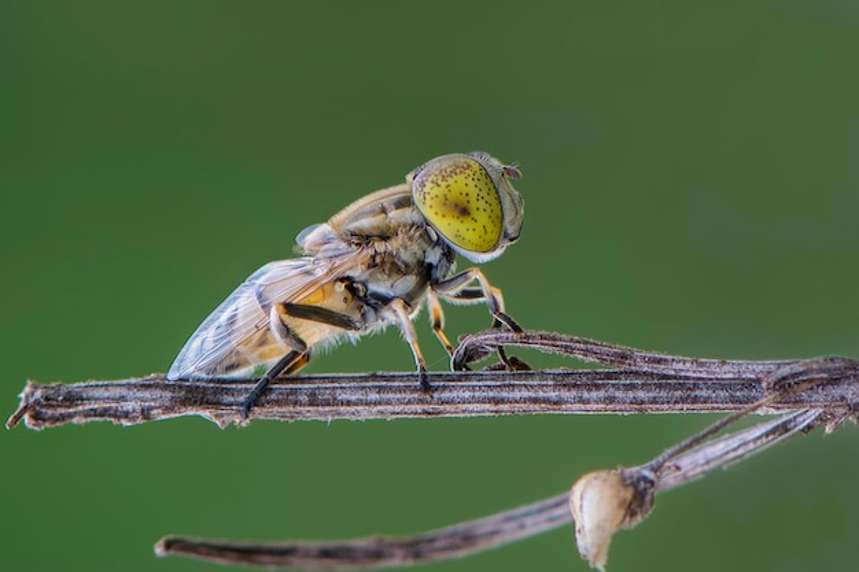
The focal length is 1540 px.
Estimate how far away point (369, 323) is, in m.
0.042
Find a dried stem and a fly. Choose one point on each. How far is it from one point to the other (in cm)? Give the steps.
Dried stem: at (474, 531), depth ≈ 3.6 cm
Fly: at (365, 273), depth ≈ 4.1 cm
Difference in the image plane ≈ 0.7 cm
Depth difference = 4.1 − 3.6 = 0.5 cm
Distance = √(difference in the image plane² + depth difference²) = √(0.7² + 0.5²) = 0.9 cm
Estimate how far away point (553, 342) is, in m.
0.034
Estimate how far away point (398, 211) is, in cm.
4.2
